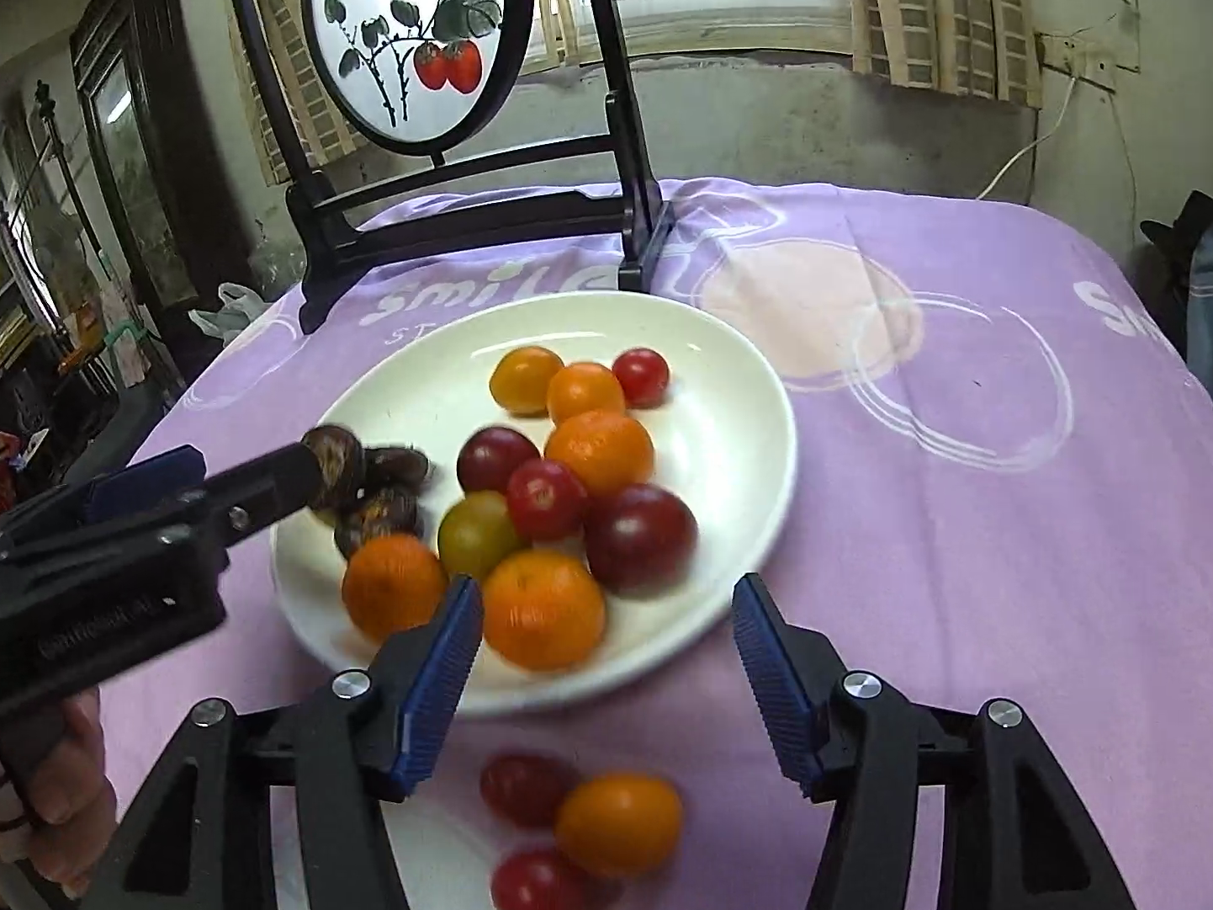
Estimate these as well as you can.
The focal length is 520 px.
Q: If both were the same real size, which would look bigger in the photo: the olive-green fruit @ 481,536 or the orange fruit @ 617,821?
A: the orange fruit
Q: Which of the orange fruit @ 617,821 or the red tomato @ 546,497 would a wiper moving upward from the image's bottom border reach sooner?
A: the orange fruit
